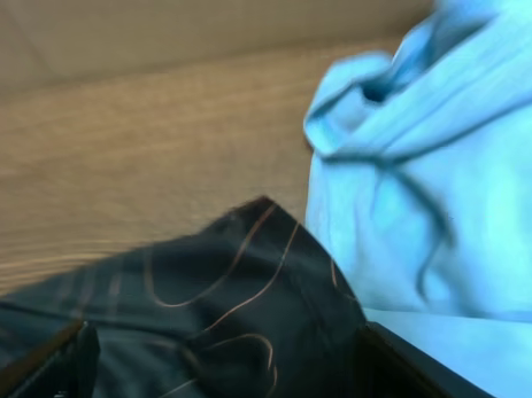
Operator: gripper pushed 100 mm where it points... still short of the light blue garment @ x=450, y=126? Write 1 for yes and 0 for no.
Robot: 0
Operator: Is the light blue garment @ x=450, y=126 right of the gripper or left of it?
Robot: Right.
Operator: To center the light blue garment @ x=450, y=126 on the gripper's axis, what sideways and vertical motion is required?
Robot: 90 mm to the right / 38 mm up.
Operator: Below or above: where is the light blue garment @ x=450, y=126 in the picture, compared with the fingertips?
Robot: Above.
